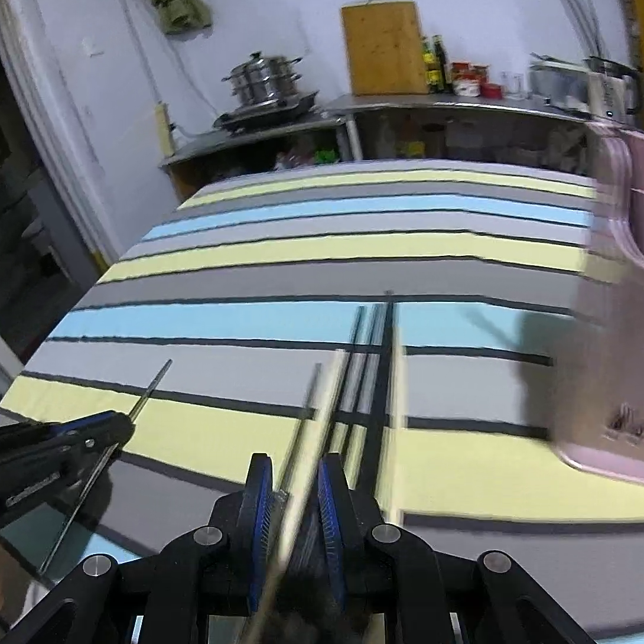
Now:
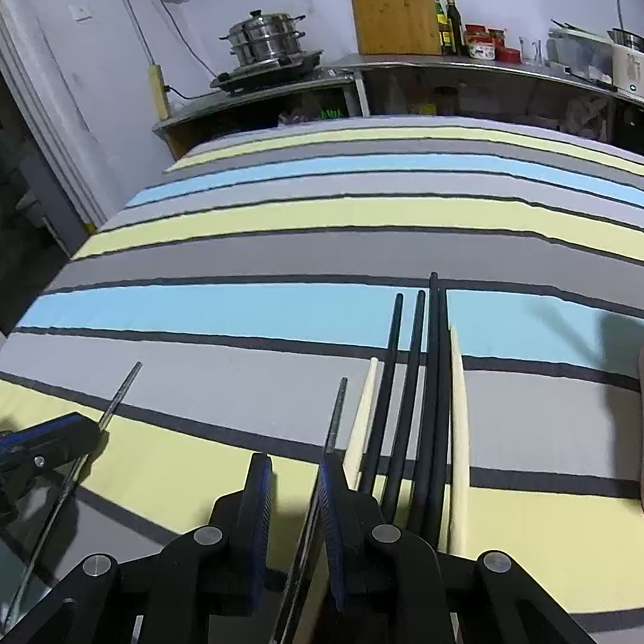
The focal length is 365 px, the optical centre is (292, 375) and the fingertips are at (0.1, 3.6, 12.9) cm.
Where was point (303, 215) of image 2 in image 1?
[293, 250]
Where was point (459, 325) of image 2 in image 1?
[403, 325]
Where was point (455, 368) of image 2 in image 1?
[399, 354]
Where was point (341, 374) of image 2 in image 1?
[317, 360]
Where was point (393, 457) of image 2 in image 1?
[352, 412]
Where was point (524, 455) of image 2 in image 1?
[449, 409]
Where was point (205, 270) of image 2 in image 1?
[216, 293]
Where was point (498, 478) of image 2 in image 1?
[429, 423]
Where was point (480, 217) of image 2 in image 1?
[431, 247]
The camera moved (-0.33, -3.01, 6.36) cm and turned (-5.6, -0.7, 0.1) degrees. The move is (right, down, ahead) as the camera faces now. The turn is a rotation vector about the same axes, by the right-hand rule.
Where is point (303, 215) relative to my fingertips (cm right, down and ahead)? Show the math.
Same point in image 1: (293, 250)
Lens distortion: small
Corrected for the turn = (293, 250) rotated by (5.6, 0.7, -0.1) degrees = (297, 209)
Shift in x = 297 - 303 = -6 px, too small to triangulate
Depth by eye ≈ 25.3 cm
Right of the camera ≈ 0.8 cm
Down from the camera ≈ -11.9 cm
Offset = (right, down, depth) - fingertips = (0.8, -11.9, 25.3) - (0.1, 3.6, 12.9) = (0.7, -15.5, 12.4) cm
Between the fingers? no
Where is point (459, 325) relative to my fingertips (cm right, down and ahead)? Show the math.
Same point in image 1: (403, 325)
Lens distortion: too large to triangulate
Depth by eye ≈ 15.7 cm
Right of the camera ≈ 7.8 cm
Down from the camera ≈ -2.3 cm
Offset = (right, down, depth) - fingertips = (7.8, -2.3, 15.7) - (0.1, 3.6, 12.9) = (7.7, -5.9, 2.8) cm
Between the fingers? no
